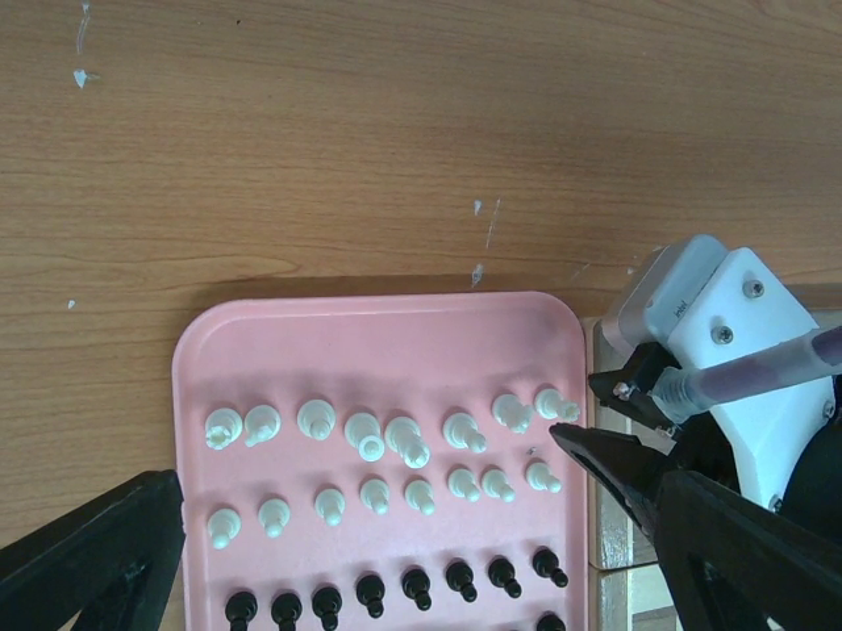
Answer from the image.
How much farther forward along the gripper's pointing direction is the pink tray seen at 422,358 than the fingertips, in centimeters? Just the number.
18
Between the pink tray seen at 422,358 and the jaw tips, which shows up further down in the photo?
the jaw tips
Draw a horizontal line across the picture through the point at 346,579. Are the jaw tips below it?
no
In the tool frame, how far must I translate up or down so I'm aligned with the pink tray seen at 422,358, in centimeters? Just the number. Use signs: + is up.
-7
